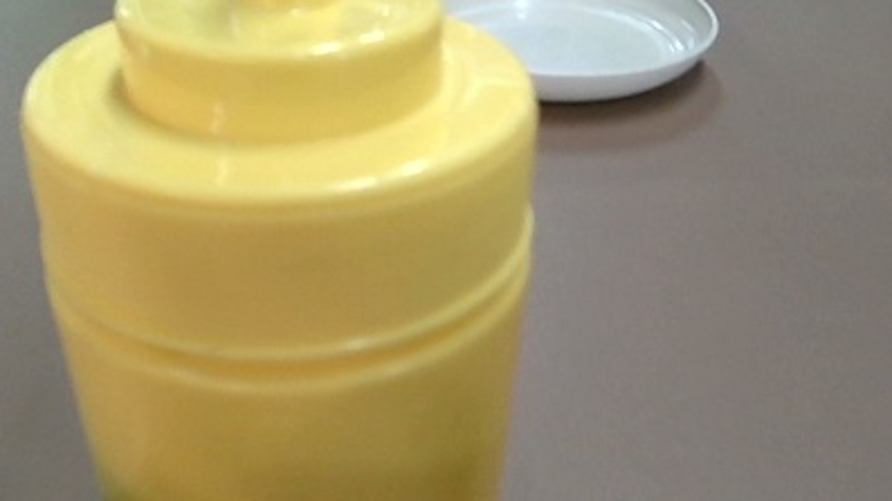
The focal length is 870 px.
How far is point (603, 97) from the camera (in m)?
0.45
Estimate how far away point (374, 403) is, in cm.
10.1
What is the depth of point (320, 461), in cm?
10.3
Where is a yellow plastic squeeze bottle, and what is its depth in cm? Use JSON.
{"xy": [281, 158], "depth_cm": 9.1}
